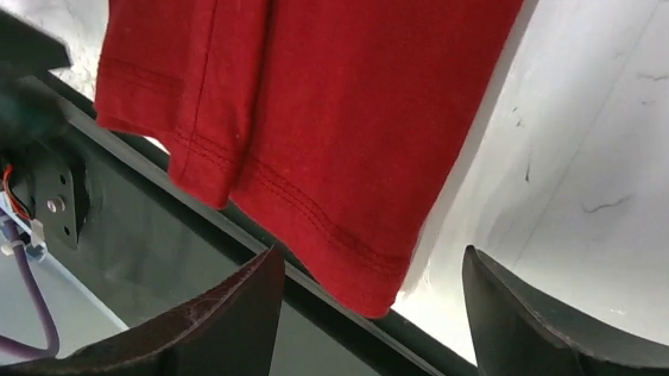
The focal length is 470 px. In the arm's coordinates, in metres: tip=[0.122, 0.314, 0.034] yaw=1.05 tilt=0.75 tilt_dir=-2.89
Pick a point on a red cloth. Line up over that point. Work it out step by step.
Red cloth: pixel (304, 51)
Where the gripper would land: (391, 245)
Error right in the image: about -0.040 m
Error up in the image: about 0.061 m
Image right, in the arm's axes = (cos(yaw), sin(yaw)) = (cos(1.05), sin(1.05)) = (0.498, 0.867)
Image up, in the arm's axes = (-sin(yaw), cos(yaw)) = (-0.867, 0.498)
Move = error right * image right + error up * image up = -0.040 * (0.498, 0.867) + 0.061 * (-0.867, 0.498) = (-0.073, -0.004) m
New position = tip + move = (0.122, 0.314) + (-0.073, -0.004) = (0.049, 0.310) m
Distance to move = sqrt((-0.073)^2 + (-0.004)^2) = 0.073 m
Lined up before moving (within 0.02 m)? 0.073 >= 0.02, so no
